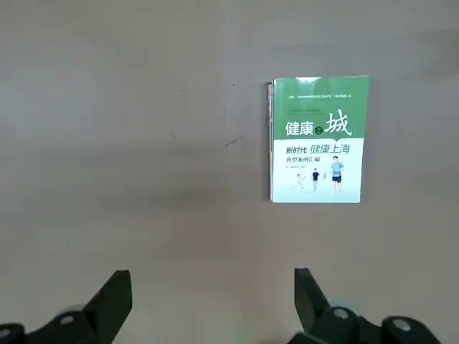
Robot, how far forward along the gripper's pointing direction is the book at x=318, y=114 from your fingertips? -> 378 mm or so.
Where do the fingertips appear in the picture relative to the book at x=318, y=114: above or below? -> The fingertips appear below the book at x=318, y=114 in the picture.
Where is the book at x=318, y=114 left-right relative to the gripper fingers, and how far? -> My estimate is 170 mm right.
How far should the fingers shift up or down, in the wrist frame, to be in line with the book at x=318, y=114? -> Around 122 mm up, I think.
